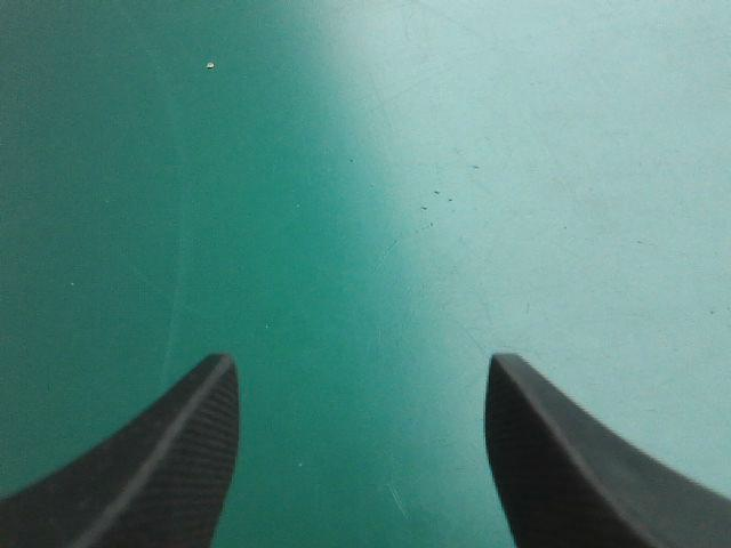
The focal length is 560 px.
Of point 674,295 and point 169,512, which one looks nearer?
point 169,512

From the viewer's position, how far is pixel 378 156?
1.266ft

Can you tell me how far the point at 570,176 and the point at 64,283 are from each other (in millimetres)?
343

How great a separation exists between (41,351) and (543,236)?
325 millimetres

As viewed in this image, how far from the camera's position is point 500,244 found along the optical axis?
331 mm

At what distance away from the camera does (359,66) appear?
43.5 cm

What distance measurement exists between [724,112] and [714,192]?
5.8cm

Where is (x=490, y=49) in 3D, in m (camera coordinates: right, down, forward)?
(0.093, -0.142, 0.410)

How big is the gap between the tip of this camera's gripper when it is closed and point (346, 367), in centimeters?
20.0

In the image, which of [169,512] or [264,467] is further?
[264,467]

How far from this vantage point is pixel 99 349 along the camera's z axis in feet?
1.19

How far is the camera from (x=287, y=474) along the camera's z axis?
0.972 feet

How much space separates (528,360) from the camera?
0.29 m

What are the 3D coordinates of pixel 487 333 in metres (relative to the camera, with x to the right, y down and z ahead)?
(0.068, 0.048, 0.307)

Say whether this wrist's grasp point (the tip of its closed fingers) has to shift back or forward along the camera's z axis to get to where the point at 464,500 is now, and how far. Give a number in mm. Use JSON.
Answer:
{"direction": "forward", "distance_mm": 150}

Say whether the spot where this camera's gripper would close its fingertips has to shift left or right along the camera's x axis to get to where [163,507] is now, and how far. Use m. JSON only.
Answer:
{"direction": "left", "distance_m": 0.029}

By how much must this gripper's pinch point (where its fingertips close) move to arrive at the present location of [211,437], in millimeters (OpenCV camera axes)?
(-28, 2, -20)

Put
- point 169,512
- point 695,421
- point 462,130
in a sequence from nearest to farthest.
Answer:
point 169,512 → point 695,421 → point 462,130

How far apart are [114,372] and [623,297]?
0.30m

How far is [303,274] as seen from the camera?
35.3 cm

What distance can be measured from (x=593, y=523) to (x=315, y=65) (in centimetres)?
42.1

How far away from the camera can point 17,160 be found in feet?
1.56

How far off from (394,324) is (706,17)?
29.1cm

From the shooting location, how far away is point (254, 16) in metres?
0.50

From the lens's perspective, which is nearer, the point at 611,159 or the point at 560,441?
the point at 560,441

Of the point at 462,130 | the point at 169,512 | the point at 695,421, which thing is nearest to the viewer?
the point at 169,512

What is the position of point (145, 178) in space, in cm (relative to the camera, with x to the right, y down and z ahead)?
(-16.3, -5.1, 42.9)
